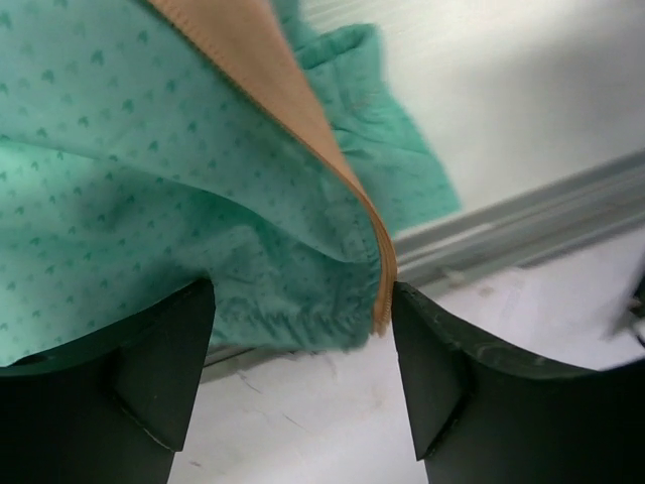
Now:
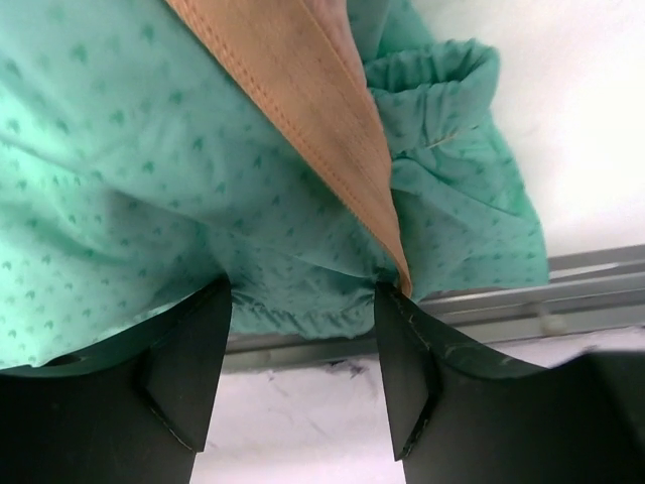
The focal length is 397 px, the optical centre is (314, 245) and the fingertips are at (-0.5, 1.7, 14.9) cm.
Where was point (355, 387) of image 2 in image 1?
[316, 369]
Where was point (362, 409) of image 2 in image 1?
[326, 390]
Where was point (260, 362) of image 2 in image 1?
[230, 367]
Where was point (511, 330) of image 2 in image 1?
[428, 291]
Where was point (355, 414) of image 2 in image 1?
[320, 397]
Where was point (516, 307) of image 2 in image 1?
[429, 274]
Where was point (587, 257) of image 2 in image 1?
[465, 221]
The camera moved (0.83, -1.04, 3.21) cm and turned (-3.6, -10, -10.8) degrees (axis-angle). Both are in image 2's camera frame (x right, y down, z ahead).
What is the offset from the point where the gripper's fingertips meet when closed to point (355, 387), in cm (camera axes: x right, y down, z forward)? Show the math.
In image 1: (316, 369)
Lens distortion: small
Without the rotation = (316, 369) rotated by (3.6, 10, 10.8) degrees = (364, 348)
Shift in y = 348 - 387 = -39 px
Pixels from centre = 348 - 245 = 103 px
Depth = (focal length × move down - pixels from centre × move ahead) / shift = (397 × (-1.04) - 103 × 3.21) / (-39) = (-412.88 - 330.63) / (-39) = -743.51 / (-39) = 19.1 cm
Right of the camera = (x - centre x) × depth / focal length = (355 - 314) × 19.1 / 397 = 2.0 cm
Down from the camera = (y - centre y) × depth / focal length = (387 - 245) × 19.1 / 397 = 6.8 cm
From the fingertips = (right, down, depth) - fingertips = (2.0, 6.8, 19.1) - (-0.5, 1.7, 14.9) = (2.5, 5.1, 4.2) cm
Between the fingers? no
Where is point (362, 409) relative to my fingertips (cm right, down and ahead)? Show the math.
In image 1: (326, 390)
Lens distortion: small
Without the rotation = (326, 390) rotated by (3.6, 10, 10.8) degrees = (370, 370)
Shift in y = 370 - 409 = -39 px
Pixels from centre = 370 - 245 = 125 px
Depth = (focal length × move down - pixels from centre × move ahead) / shift = (397 × (-1.04) - 125 × 3.21) / (-39) = (-412.88 - 401.25) / (-39) = -814.13 / (-39) = 20.9 cm
Right of the camera = (x - centre x) × depth / focal length = (362 - 314) × 20.9 / 397 = 2.5 cm
Down from the camera = (y - centre y) × depth / focal length = (409 - 245) × 20.9 / 397 = 8.6 cm
From the fingertips = (right, down, depth) - fingertips = (2.5, 8.6, 20.9) - (-0.5, 1.7, 14.9) = (3.0, 6.9, 6.0) cm
Between the fingers? no
